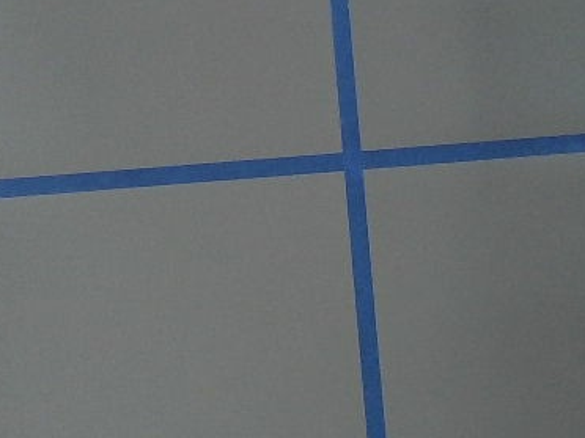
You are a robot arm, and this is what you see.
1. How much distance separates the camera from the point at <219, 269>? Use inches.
It's 15.5 inches away.
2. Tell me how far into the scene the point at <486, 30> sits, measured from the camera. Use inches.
Approximately 16.1 inches.
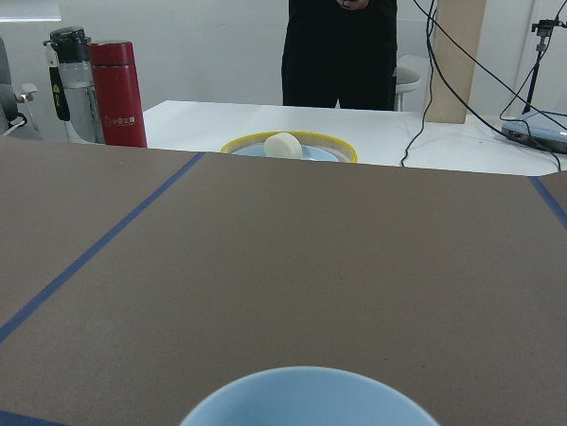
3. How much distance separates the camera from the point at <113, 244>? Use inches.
It's 15.1 inches away.
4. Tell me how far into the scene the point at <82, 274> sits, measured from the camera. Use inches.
Approximately 13.6 inches.
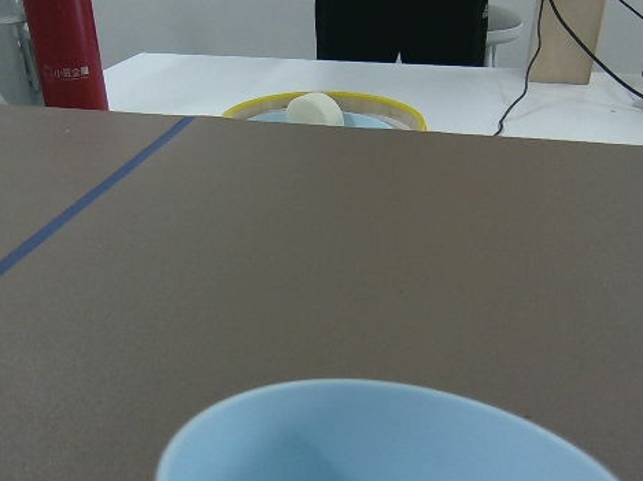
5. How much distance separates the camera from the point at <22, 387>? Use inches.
It's 10.1 inches away.
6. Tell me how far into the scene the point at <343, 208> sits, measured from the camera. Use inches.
Approximately 15.8 inches.
